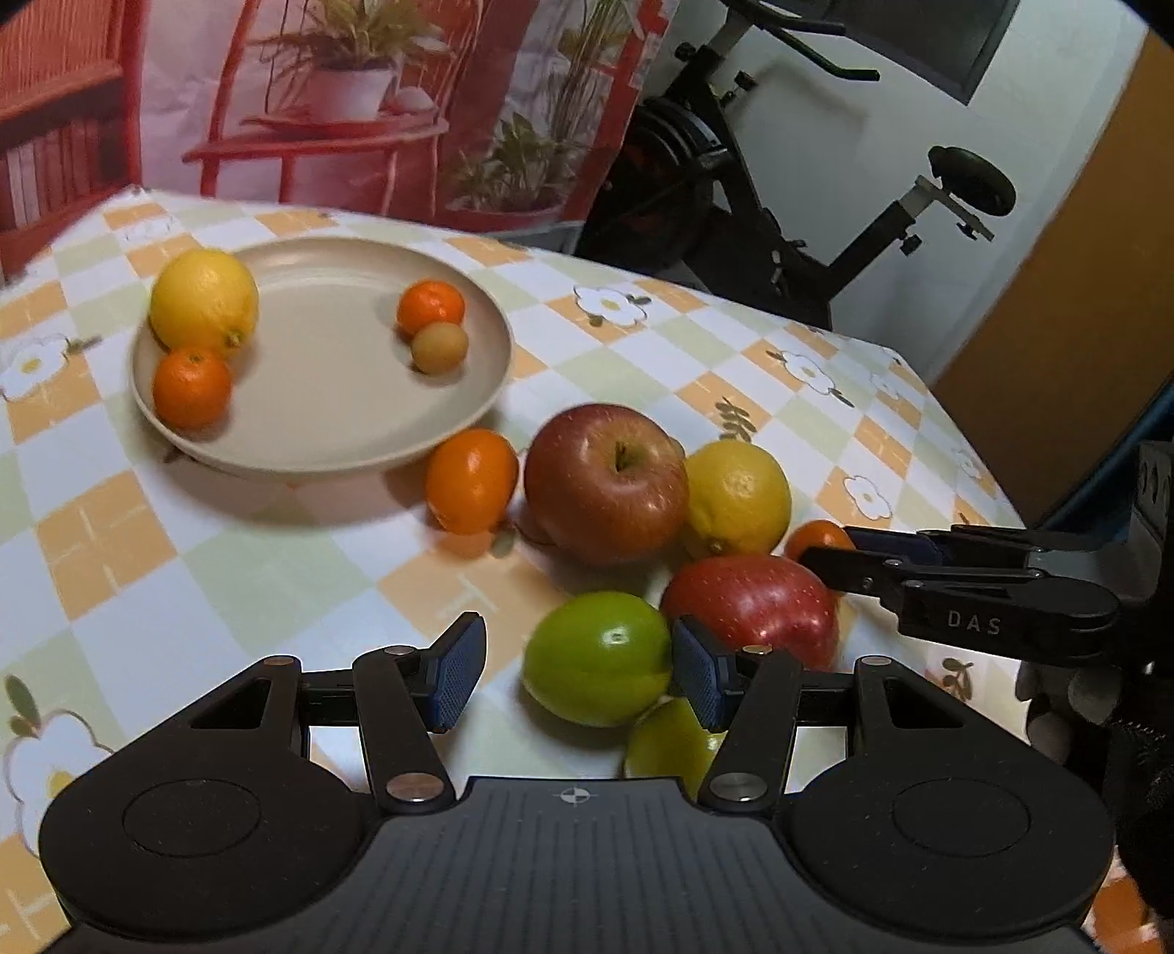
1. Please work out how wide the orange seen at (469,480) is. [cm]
3.4 cm
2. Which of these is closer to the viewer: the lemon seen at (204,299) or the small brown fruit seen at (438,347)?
the lemon
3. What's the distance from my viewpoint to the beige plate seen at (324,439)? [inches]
8.8 in
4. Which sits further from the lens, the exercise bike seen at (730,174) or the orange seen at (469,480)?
the exercise bike
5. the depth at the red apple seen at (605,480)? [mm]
194 mm
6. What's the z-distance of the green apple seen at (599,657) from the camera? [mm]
156 mm
